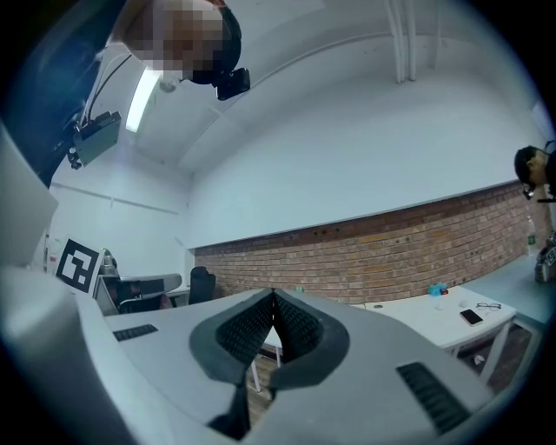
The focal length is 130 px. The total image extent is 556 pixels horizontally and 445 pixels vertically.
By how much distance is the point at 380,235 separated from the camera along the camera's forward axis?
855 millimetres

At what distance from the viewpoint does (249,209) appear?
1.43 meters

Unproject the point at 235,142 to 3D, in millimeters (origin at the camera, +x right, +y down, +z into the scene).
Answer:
(-631, -1345, 1854)

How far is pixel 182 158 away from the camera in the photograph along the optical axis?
2.07 metres

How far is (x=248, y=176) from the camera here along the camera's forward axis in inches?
60.11

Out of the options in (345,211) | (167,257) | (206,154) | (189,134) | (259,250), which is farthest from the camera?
(206,154)

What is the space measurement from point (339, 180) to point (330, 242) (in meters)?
0.52

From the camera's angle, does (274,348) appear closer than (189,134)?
Yes

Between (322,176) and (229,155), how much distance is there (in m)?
1.56

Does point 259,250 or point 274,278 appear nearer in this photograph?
point 274,278

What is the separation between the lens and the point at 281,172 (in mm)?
1275

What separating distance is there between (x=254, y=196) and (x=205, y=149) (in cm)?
158.4

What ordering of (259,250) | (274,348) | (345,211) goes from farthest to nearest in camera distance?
(259,250), (345,211), (274,348)

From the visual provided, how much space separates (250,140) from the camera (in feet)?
5.41

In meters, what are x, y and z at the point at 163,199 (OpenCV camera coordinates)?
(-2.063, -0.492, 1.983)

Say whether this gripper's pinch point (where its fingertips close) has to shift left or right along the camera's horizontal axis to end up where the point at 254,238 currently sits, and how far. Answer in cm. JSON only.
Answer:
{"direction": "left", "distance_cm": 24.1}

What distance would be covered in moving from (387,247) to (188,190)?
3.28 metres

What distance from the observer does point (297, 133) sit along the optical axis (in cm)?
124.1

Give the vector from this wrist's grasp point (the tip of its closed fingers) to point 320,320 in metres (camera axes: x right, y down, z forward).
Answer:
(0.030, -0.005, -0.049)

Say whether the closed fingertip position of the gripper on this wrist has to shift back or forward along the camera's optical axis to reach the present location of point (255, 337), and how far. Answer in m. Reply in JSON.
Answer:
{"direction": "back", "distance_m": 0.032}

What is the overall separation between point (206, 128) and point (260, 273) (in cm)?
221.4

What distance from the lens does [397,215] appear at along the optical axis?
0.80 m

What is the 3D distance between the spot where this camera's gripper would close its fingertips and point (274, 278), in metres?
1.28

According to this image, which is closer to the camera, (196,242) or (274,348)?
(274,348)

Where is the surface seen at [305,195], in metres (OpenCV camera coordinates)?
(0.258, -0.265, 1.097)

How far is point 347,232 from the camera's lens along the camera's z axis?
39.21 inches

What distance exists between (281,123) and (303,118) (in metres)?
0.29
